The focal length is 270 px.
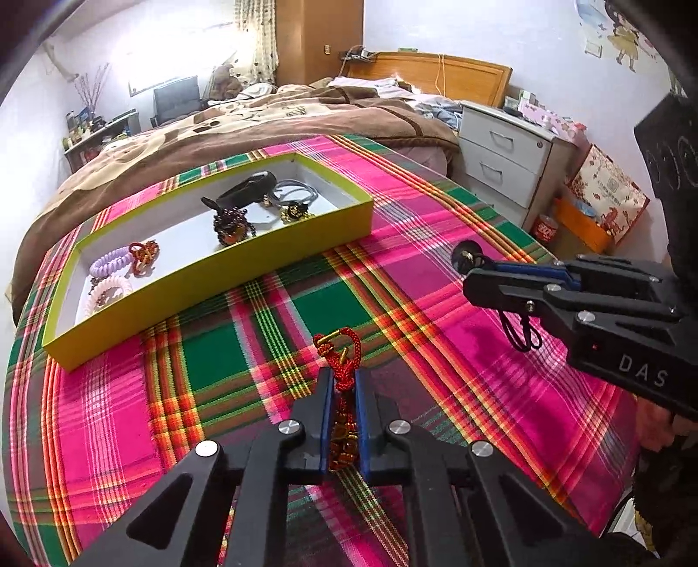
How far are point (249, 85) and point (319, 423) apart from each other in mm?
3015

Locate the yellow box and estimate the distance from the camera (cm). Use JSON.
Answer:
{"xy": [210, 279], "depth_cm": 15.5}

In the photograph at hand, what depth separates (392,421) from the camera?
0.081 m

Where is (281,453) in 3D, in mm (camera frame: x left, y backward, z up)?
(18, -66, -42)

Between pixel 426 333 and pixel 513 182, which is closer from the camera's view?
pixel 426 333

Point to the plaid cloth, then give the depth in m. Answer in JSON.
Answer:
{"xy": [271, 314], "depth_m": 0.160}

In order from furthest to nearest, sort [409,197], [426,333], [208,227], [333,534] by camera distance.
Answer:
[409,197], [208,227], [426,333], [333,534]

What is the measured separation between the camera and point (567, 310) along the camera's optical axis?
3.01 inches

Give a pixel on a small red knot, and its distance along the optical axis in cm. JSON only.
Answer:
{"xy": [144, 257], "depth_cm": 18.2}

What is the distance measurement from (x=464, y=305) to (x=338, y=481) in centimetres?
13.2

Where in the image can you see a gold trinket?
(297,214)

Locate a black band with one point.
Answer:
(249, 190)

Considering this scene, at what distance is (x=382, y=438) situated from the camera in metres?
0.075

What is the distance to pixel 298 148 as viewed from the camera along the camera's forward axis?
36.8 cm

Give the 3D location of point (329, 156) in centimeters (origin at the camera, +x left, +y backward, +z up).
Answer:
(2.4, -34.2, 21.3)

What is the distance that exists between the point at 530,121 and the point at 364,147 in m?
0.925

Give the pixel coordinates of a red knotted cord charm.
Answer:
(343, 356)

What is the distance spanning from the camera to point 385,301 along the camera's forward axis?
0.552 feet

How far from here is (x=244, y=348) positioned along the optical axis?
0.143 m

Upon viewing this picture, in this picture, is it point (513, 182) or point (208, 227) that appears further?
point (513, 182)

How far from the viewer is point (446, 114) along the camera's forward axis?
918mm

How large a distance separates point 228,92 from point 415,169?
2604mm

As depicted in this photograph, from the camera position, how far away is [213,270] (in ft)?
0.498
